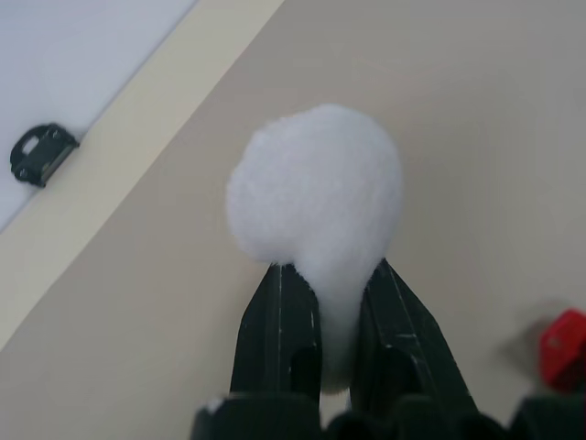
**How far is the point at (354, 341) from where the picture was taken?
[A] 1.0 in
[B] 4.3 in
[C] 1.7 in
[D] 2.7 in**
D

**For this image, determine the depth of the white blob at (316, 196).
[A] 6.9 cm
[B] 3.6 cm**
A

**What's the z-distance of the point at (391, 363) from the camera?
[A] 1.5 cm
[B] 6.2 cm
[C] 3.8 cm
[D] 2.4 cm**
B

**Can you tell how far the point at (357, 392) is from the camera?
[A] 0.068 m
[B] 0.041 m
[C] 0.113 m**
A

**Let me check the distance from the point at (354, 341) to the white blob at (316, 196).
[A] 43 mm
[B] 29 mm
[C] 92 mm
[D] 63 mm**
B

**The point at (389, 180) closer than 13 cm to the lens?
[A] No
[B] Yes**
B

